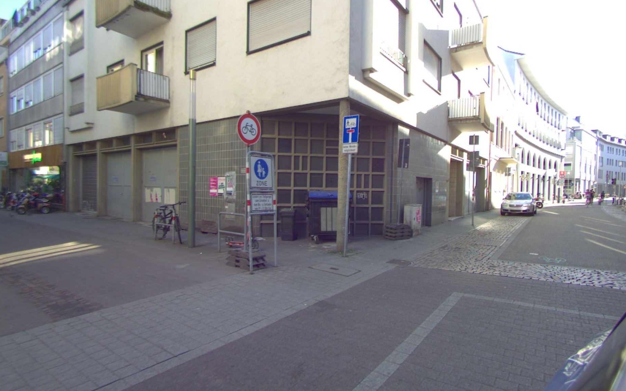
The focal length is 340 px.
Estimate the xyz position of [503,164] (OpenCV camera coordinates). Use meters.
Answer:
(16.45, -2.59, 29.31)

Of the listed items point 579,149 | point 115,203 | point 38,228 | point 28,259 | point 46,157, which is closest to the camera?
point 28,259

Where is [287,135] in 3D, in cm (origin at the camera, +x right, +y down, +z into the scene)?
(-79, -176, 1032)

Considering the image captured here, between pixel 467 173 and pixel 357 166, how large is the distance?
10.7 meters

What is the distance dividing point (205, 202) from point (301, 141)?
3.95 metres

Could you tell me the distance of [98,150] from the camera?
16.6m

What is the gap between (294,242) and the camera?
31.2ft

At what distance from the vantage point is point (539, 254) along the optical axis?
8.05 m

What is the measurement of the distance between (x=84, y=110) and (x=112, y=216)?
5261 millimetres

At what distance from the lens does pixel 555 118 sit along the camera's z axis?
2279 inches

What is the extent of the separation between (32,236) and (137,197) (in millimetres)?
4439

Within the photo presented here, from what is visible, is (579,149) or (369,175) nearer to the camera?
(369,175)

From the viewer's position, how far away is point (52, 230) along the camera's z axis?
1191cm

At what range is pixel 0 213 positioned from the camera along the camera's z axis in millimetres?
18265

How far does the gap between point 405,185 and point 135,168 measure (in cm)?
1130

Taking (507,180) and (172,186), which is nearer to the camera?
(172,186)

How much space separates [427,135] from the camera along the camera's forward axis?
13046 mm

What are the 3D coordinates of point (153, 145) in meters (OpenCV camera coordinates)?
(-6.49, -1.97, 13.60)

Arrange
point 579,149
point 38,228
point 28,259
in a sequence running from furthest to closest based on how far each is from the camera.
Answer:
point 579,149, point 38,228, point 28,259

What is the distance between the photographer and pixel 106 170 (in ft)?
55.3

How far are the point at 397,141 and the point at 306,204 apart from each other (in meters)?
3.52

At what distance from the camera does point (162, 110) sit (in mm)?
12862

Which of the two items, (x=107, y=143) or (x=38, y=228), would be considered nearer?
(x=38, y=228)
